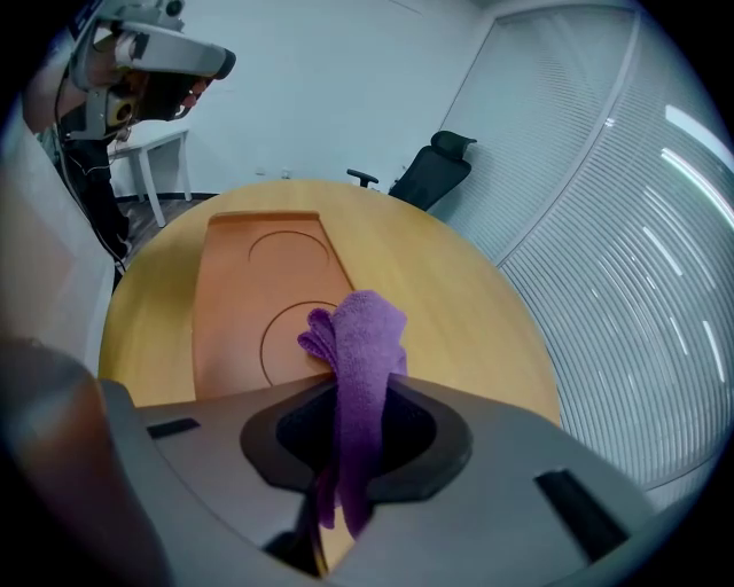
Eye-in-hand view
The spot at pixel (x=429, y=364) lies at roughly 0.23 m from the camera.
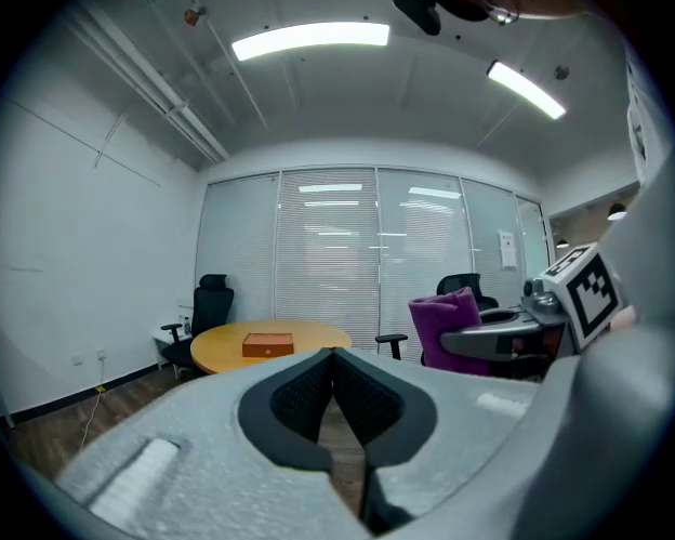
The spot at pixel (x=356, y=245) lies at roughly 1.69 m from the camera.
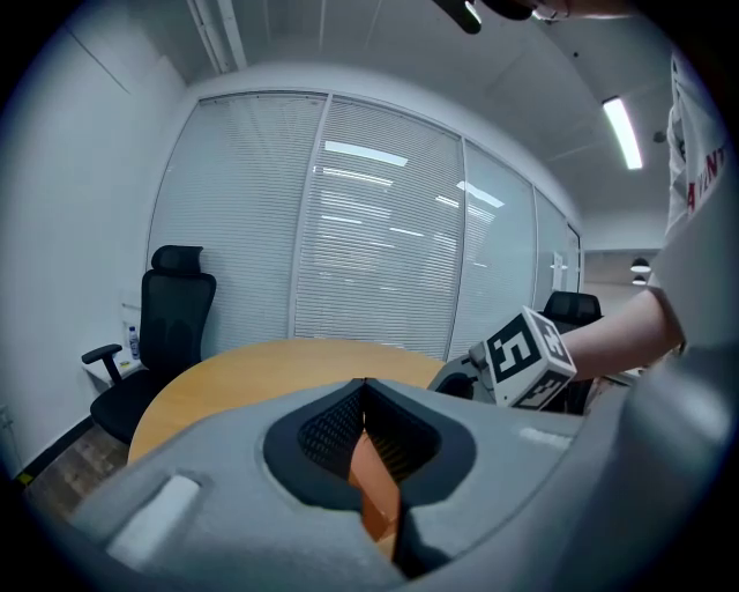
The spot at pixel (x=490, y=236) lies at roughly 1.27 m from the camera.
